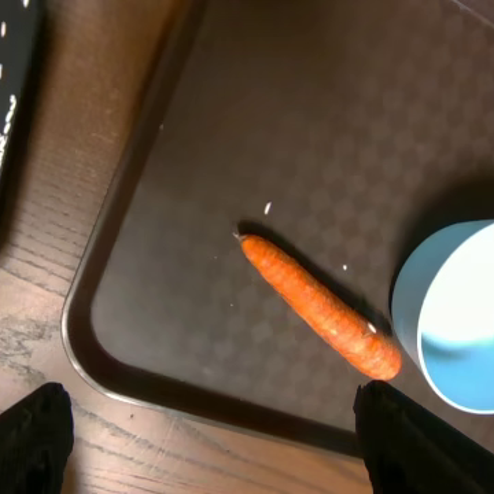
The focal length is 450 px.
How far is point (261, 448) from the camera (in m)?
0.298
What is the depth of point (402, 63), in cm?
25.8
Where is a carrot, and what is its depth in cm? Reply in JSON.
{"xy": [334, 320], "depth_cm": 25.9}
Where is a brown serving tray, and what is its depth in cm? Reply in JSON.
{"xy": [373, 114], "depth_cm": 26.1}
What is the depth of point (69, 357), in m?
0.250
